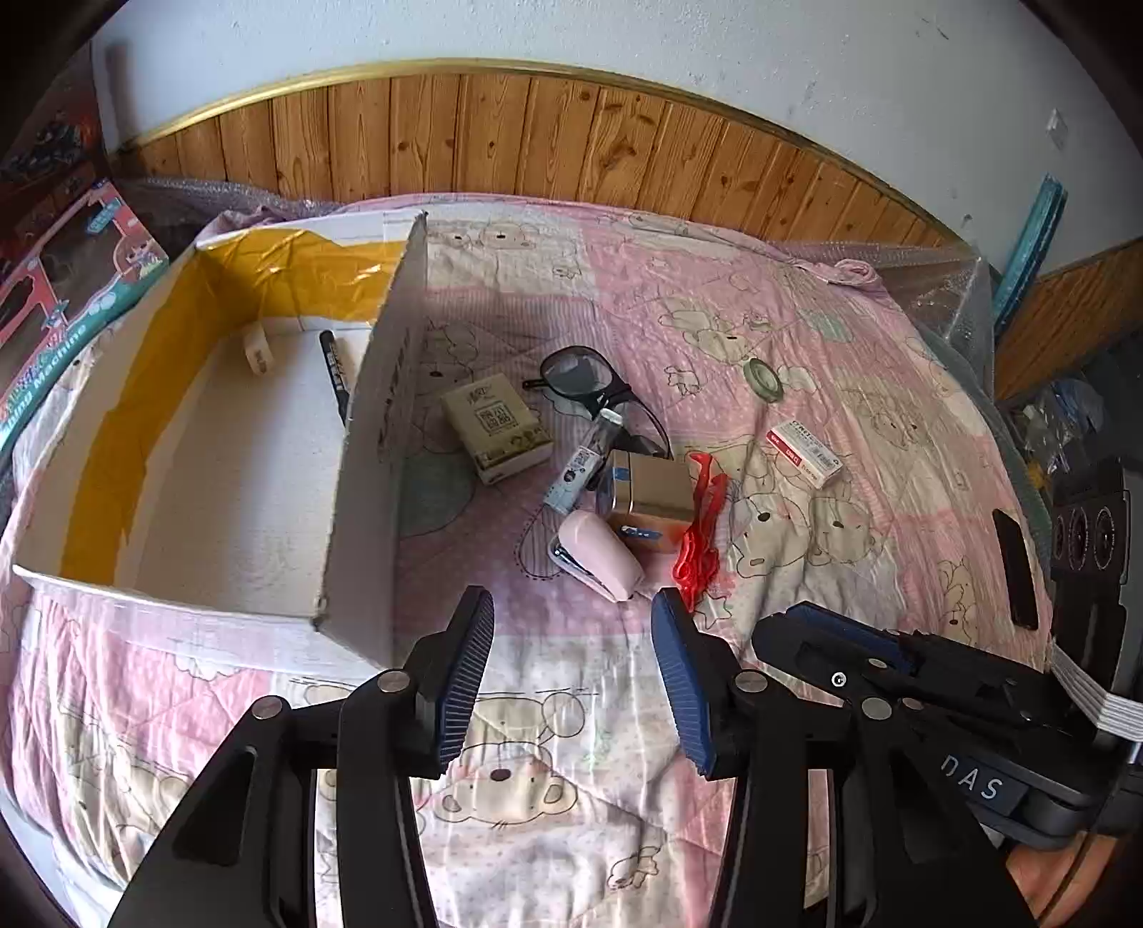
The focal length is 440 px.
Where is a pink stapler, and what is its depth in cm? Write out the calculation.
Position in the image: (601, 557)
Edges: (558, 528), (640, 582)
Apparent span = √((640 − 558)² + (582 − 528)²) = 98 px
Real span ≈ 5.8 cm
Depth = focal length × real span ÷ apparent span = 440 × 5.8 ÷ 98 = 26.0 cm
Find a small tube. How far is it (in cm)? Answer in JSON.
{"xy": [583, 465], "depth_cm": 29.9}
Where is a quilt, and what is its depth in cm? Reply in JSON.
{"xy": [822, 343], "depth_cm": 49.7}
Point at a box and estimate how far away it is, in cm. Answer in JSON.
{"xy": [361, 457], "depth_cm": 17.4}
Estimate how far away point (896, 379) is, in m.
0.503
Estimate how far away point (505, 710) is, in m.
0.219
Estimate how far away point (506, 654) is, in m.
0.238
